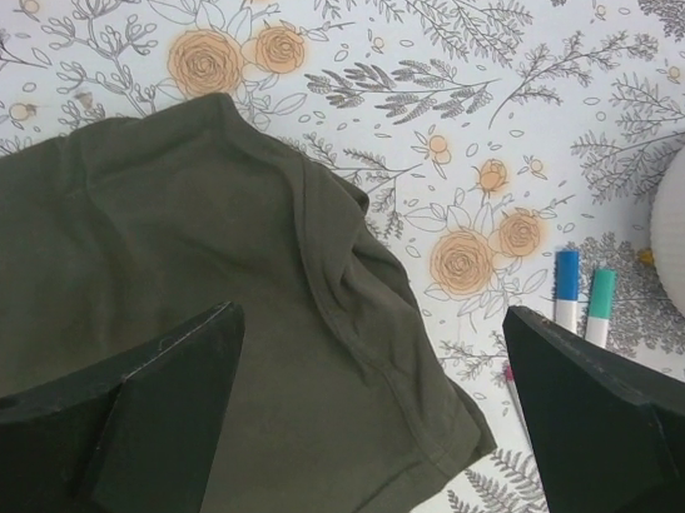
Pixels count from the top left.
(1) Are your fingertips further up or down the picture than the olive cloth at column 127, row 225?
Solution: Down.
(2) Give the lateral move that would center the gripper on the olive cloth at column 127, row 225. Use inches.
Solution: 4.7 in left.
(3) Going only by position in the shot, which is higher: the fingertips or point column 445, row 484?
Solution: The fingertips.
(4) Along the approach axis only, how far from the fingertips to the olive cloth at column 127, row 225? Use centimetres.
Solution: Around 7.7 cm.
